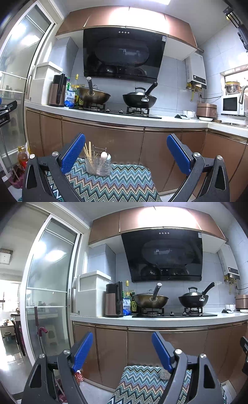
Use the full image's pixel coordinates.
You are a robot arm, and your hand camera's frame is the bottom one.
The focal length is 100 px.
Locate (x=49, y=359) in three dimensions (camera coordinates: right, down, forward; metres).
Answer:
(-0.072, 0.052, 0.061)

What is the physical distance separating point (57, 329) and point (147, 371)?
36.81 inches

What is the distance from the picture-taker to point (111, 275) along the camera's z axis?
1.15 metres

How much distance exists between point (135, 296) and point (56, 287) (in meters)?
0.81

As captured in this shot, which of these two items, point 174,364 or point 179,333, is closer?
point 174,364

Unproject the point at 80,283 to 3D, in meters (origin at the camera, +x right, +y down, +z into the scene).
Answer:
(-0.380, -0.206, 0.780)

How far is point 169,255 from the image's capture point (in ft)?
2.37

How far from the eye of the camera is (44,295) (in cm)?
68.0

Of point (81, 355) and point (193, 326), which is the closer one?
point (81, 355)

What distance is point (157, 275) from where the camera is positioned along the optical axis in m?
1.01

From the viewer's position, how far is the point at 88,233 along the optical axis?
3.185 feet

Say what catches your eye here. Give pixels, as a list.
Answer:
- glass holder (164, 373)
- glass sliding door (49, 282)

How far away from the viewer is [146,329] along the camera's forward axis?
56.8cm

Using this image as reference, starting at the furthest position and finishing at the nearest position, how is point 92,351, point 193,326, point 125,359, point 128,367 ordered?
point 92,351
point 125,359
point 128,367
point 193,326

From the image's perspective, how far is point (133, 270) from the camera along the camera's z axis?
40.68 inches

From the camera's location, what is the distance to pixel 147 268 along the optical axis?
97.4cm

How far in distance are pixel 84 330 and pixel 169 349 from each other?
0.78 metres

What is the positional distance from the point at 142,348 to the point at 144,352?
37 mm
